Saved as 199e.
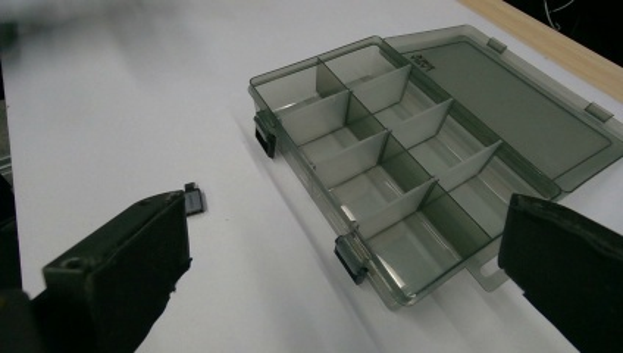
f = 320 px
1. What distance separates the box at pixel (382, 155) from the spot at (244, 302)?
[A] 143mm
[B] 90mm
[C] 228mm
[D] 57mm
[A]
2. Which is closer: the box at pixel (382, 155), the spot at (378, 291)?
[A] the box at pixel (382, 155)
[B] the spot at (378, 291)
[B]
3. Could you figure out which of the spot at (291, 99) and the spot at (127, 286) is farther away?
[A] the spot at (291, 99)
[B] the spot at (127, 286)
[A]
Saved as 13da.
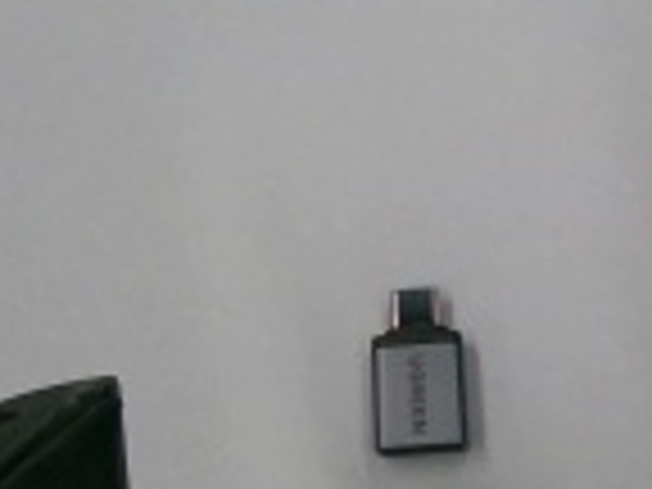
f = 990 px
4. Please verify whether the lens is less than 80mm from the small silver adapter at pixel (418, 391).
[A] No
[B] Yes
[A]
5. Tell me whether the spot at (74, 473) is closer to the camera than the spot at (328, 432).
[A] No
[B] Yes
[B]
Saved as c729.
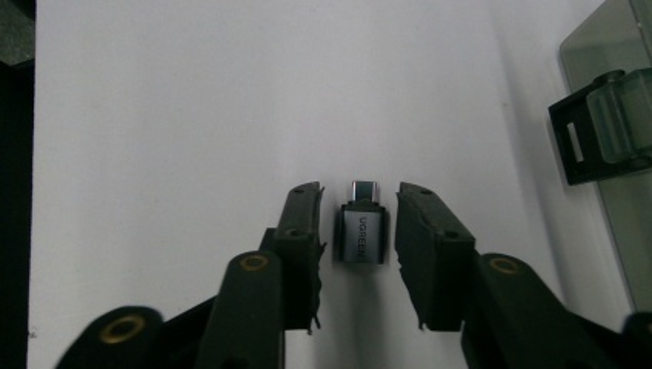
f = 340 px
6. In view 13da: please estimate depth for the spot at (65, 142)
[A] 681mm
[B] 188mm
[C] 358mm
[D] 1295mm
[B]
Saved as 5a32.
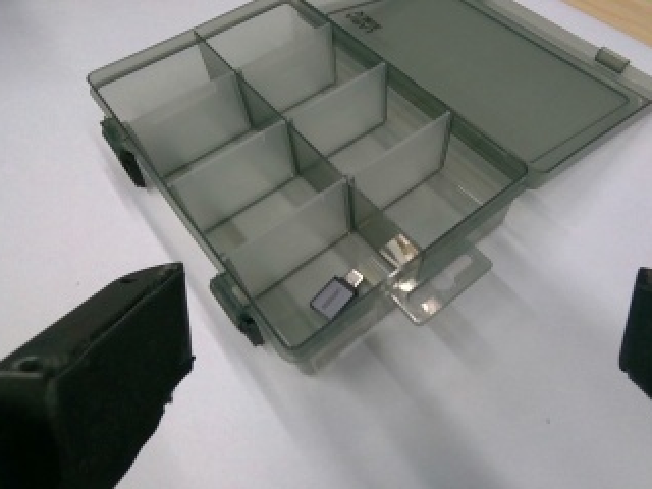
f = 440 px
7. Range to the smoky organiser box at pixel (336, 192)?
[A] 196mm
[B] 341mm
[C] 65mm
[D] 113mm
[A]
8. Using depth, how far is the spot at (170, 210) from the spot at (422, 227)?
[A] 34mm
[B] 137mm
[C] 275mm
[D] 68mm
[B]
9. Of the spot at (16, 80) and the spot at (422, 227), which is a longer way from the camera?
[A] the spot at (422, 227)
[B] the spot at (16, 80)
[B]
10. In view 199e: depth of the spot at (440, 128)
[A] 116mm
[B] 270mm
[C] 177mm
[B]
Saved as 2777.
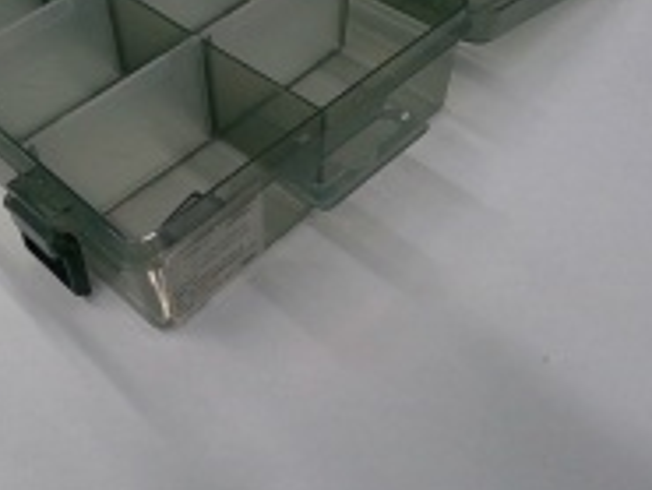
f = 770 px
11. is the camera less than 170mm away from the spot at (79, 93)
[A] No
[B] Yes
[A]
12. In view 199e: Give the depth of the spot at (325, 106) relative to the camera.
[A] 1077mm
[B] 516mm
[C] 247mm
[C]
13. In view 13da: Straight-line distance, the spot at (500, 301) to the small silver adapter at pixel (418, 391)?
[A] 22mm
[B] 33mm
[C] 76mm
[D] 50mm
[A]
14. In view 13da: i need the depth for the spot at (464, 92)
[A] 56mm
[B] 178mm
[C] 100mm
[B]
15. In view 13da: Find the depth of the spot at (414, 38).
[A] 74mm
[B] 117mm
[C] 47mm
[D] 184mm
[D]
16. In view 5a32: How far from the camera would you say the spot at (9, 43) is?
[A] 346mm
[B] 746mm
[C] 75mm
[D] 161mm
[A]
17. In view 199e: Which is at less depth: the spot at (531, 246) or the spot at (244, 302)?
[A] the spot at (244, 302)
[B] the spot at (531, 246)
[B]
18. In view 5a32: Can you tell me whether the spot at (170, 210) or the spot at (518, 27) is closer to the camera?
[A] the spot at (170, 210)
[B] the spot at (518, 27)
[A]
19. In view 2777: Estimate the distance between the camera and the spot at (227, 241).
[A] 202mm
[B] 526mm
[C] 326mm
[A]
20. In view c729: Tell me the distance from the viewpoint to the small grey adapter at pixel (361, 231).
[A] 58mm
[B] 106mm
[B]
